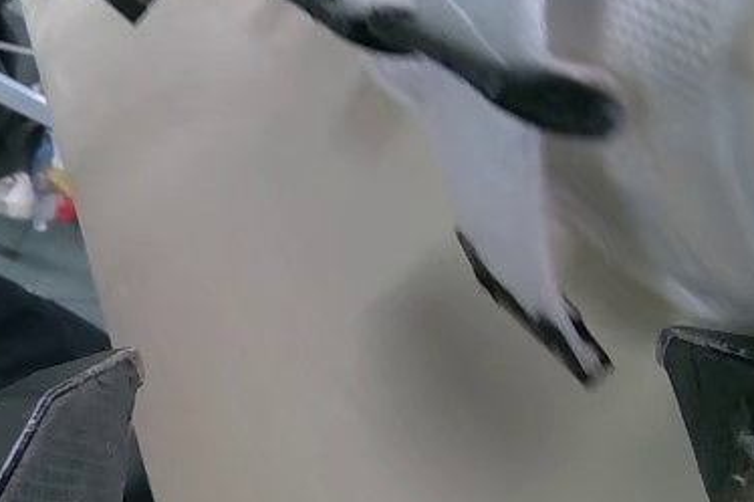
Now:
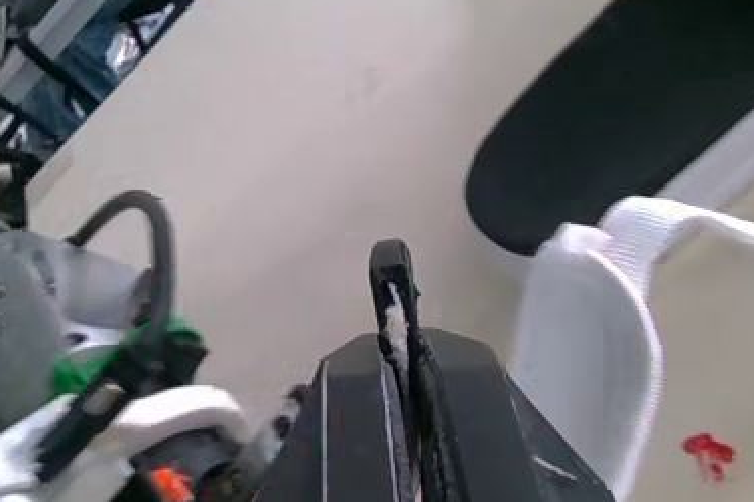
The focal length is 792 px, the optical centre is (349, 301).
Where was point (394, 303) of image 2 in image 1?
on the gripper
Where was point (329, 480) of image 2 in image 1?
on the gripper
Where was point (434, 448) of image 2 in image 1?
on the gripper
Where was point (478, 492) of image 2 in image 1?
on the gripper
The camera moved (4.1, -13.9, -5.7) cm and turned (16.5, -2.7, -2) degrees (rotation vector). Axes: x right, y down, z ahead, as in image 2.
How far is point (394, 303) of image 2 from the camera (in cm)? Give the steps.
In image 1: it moves with the camera, so can't triangulate
Depth ≈ 10.0 cm
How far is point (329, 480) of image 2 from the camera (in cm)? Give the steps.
In image 1: it moves with the camera, so can't triangulate
Depth ≈ 6.8 cm
